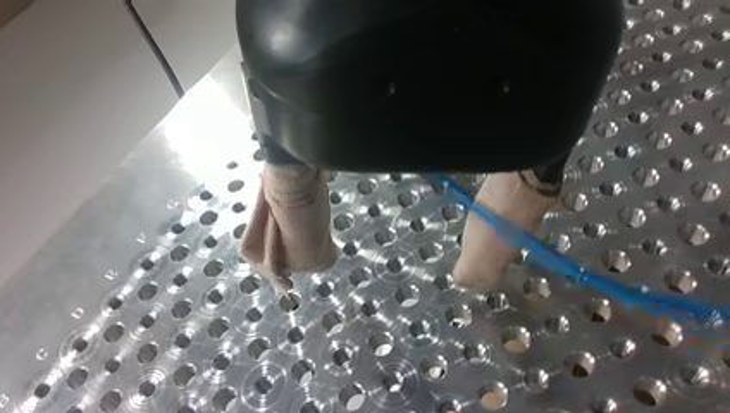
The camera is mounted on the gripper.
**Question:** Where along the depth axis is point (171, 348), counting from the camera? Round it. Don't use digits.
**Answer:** twenty centimetres

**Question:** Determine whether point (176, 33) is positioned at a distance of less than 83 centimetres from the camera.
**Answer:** no

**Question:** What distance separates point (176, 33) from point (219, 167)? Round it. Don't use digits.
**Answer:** one hundred sixty-six centimetres

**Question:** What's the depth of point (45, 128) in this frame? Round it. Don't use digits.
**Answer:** one hundred fifty-six centimetres

